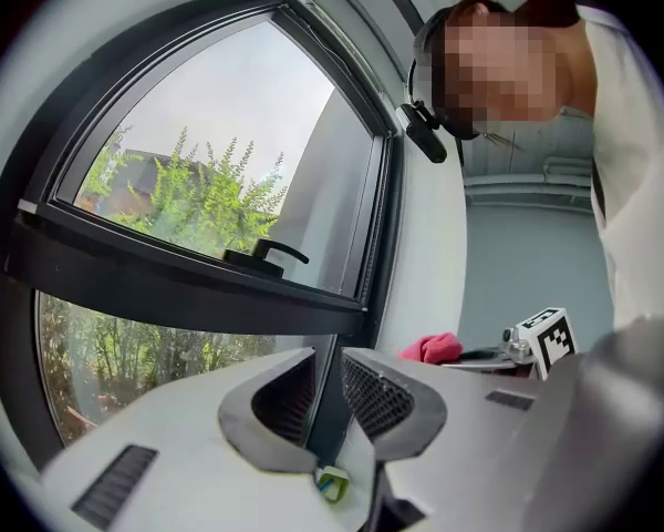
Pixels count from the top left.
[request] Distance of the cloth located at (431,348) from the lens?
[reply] The camera is 18.8 cm from the cloth located at (431,348).
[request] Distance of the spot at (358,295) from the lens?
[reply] The camera is 51.4 cm from the spot at (358,295).
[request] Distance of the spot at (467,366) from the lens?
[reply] The camera is 15.7 cm from the spot at (467,366).
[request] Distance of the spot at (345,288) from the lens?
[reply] The camera is 53.5 cm from the spot at (345,288).
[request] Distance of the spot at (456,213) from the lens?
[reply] The camera is 44.9 cm from the spot at (456,213).
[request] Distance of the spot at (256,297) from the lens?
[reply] The camera is 24.2 cm from the spot at (256,297).
